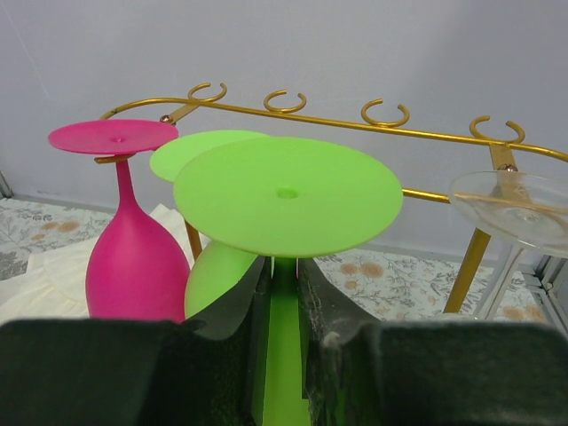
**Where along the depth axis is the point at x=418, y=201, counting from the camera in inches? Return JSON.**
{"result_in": 24.7}

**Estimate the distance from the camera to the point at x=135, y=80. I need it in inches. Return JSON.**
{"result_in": 23.8}

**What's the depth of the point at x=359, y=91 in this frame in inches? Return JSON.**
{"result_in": 21.2}

